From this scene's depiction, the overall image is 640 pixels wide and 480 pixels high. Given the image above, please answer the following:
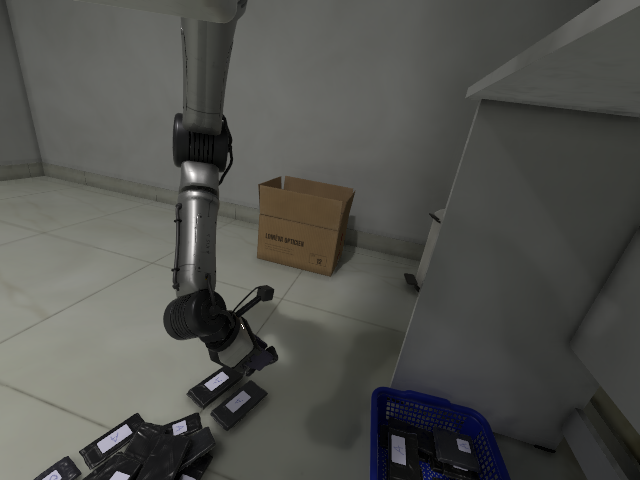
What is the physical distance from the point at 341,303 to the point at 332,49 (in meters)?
1.213

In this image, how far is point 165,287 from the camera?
109.2 centimetres

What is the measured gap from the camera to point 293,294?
1165mm

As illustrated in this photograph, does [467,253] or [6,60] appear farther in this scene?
[6,60]

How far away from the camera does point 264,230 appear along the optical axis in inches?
52.83

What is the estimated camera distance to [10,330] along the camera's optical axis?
811 mm

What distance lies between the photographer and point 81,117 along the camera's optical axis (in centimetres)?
191.2

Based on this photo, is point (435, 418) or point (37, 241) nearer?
point (435, 418)

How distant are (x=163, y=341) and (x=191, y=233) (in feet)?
1.740

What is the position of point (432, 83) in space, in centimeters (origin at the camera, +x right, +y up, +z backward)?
(52.8, 73.4, -134.7)

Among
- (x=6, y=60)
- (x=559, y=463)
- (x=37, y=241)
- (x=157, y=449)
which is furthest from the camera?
(x=6, y=60)

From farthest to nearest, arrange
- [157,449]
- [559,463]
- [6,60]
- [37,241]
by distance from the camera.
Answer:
1. [6,60]
2. [37,241]
3. [559,463]
4. [157,449]

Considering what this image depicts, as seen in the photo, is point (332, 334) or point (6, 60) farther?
point (6, 60)

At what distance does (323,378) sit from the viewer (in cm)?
80.5

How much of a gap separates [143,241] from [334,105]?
1.178m

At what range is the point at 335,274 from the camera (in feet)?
4.483

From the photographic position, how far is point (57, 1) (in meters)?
1.681

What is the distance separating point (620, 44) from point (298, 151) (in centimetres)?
151.1

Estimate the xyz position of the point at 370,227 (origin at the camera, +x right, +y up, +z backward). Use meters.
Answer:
(0.292, 0.072, -1.661)

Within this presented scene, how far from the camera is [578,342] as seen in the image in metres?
0.572

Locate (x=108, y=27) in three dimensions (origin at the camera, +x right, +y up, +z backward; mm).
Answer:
(-1219, 1225, -1655)

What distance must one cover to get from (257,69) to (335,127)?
0.516m

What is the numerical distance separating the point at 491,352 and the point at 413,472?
30.1 centimetres
